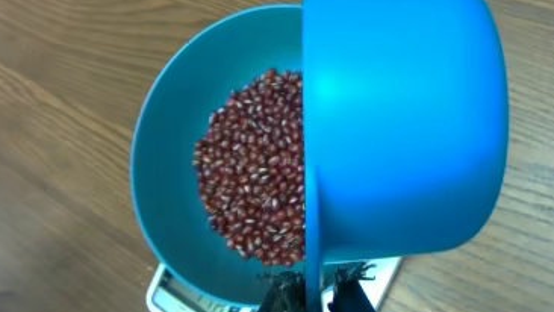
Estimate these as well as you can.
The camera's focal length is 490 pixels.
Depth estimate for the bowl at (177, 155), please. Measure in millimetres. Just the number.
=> 325
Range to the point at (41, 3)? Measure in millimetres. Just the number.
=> 503
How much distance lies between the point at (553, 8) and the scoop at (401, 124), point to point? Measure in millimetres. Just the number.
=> 305
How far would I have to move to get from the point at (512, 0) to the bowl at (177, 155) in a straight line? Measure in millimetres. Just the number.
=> 256
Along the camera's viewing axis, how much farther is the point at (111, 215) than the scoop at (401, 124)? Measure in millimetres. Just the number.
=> 338
